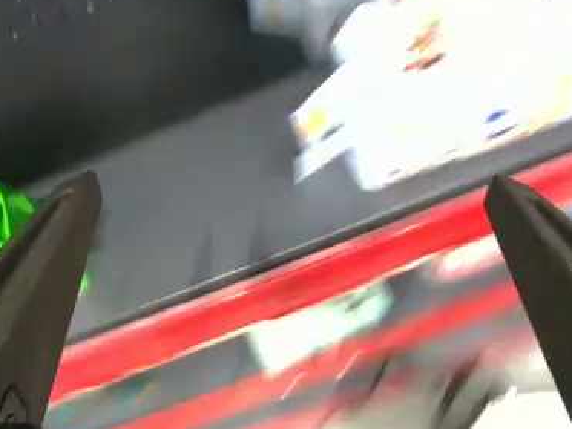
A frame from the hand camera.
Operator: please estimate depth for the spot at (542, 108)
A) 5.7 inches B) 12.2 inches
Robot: B
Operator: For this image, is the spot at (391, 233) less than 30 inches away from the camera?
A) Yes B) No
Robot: A
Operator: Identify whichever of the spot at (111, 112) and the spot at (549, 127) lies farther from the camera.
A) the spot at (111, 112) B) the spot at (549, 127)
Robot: A
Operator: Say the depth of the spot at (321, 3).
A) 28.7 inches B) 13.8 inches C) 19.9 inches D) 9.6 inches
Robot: B
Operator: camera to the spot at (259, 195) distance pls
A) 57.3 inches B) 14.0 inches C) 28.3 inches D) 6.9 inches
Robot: B
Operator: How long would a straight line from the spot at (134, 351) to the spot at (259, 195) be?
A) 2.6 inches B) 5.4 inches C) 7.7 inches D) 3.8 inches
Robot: B
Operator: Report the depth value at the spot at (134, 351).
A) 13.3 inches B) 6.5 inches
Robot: A
